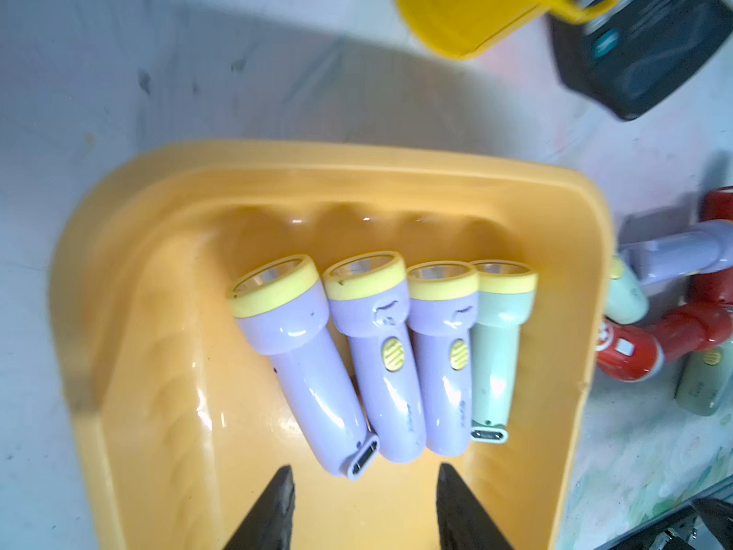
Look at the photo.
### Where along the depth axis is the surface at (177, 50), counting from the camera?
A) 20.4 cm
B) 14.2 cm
B

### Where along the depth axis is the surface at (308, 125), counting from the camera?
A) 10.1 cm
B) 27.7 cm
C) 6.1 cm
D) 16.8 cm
D

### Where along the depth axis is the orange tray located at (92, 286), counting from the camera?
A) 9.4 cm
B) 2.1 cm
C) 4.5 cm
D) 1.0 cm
A

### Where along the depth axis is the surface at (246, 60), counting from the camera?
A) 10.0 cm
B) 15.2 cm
B

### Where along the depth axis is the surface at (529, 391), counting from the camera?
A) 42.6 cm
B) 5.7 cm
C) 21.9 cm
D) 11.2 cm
C

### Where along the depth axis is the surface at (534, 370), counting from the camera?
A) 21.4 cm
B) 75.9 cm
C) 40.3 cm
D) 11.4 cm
A

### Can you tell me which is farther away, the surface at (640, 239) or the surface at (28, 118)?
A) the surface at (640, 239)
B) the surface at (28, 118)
A

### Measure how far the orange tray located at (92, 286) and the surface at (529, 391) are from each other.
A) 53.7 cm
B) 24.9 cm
B

